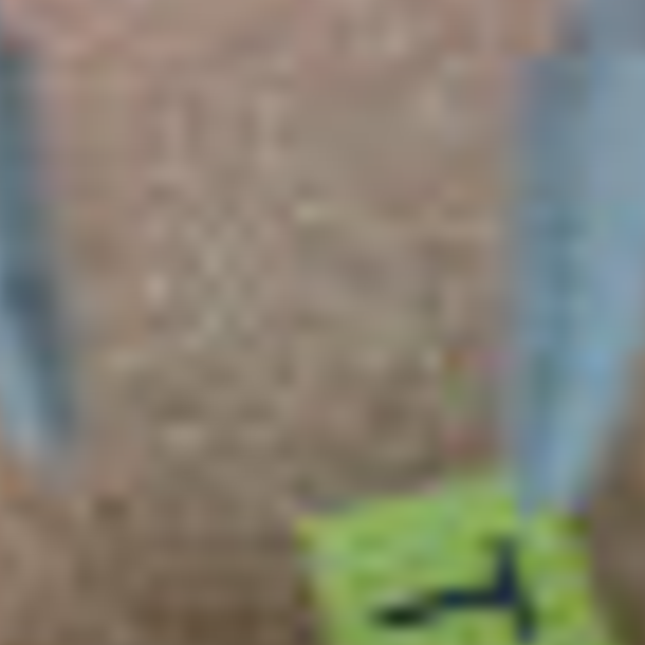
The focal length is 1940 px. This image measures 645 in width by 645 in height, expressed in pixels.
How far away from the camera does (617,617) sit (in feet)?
0.944

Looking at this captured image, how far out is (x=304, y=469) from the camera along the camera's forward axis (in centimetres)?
30.3

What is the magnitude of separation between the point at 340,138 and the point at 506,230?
34mm

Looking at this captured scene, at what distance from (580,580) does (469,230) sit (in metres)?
0.090

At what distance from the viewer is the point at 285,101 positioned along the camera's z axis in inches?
13.48

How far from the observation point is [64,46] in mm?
351

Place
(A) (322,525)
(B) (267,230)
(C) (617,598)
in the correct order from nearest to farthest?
(A) (322,525) → (C) (617,598) → (B) (267,230)

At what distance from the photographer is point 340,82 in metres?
0.344

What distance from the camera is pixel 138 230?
0.330 metres

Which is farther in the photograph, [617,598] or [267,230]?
[267,230]

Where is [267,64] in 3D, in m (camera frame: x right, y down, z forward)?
(-0.010, -0.046, 0.347)

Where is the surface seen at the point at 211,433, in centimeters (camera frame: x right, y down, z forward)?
(-1.8, 1.8, 30.8)

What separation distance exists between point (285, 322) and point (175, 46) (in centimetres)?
6.2

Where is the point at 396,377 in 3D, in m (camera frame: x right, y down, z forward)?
(0.012, 0.009, 0.312)

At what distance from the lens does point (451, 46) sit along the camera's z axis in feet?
1.141

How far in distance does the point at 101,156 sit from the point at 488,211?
2.67 inches

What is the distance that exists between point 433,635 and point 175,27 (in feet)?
0.475

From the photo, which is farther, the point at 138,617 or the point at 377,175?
the point at 377,175

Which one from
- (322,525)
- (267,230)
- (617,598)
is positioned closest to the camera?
(322,525)

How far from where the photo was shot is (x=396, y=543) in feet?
0.842

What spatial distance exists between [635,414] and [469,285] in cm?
3.6

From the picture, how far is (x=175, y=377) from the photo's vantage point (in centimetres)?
31.4

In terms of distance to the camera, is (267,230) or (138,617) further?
(267,230)
